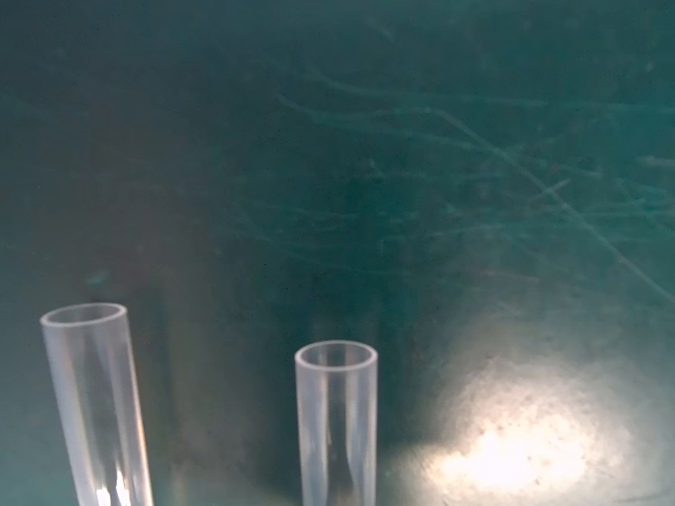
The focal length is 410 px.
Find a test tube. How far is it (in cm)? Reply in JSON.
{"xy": [85, 330], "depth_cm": 9.0}
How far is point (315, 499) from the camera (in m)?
0.100
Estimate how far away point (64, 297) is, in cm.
9.2
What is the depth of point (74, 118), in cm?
8.1
